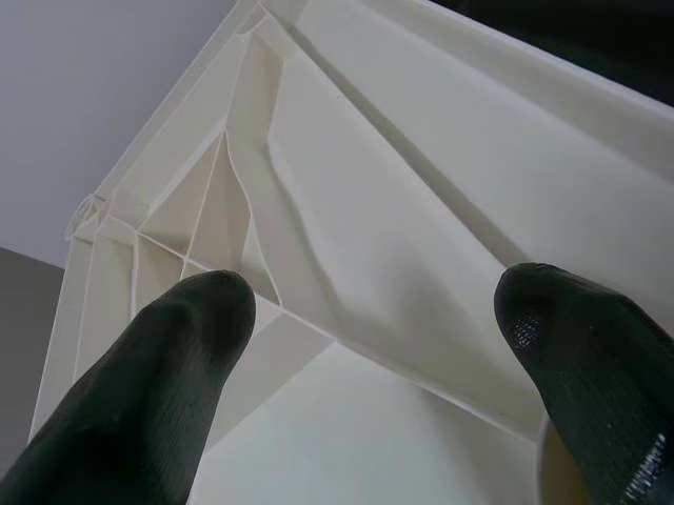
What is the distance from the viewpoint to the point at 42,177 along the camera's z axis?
455 millimetres

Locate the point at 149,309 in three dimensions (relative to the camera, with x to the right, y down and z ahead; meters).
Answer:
(-0.034, 0.010, 0.076)

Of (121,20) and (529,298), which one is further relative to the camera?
(121,20)

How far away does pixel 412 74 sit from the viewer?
17.4cm

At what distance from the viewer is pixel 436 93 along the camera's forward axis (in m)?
0.161

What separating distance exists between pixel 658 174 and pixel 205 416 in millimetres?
115

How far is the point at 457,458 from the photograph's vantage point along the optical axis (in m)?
0.113

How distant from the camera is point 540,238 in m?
0.118

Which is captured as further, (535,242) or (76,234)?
(76,234)

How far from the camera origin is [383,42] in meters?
0.194

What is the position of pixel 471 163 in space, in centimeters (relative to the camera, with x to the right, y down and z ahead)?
(4.2, -2.9, 14.0)

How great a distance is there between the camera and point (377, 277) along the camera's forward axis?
149mm

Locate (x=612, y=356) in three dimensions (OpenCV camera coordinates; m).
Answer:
(0.042, 0.016, 0.066)

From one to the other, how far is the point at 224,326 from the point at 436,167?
94 mm

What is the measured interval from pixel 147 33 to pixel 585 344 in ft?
1.540

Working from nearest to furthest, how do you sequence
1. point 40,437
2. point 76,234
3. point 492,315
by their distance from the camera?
point 40,437
point 492,315
point 76,234

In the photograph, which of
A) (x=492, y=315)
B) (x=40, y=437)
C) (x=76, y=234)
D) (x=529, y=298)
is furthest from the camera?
(x=76, y=234)

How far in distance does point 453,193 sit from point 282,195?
97 mm

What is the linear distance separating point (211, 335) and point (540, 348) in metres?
0.064

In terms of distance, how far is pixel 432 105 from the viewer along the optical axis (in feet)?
0.527

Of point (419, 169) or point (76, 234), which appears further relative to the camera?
point (76, 234)

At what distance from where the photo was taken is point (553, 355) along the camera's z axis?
0.267ft
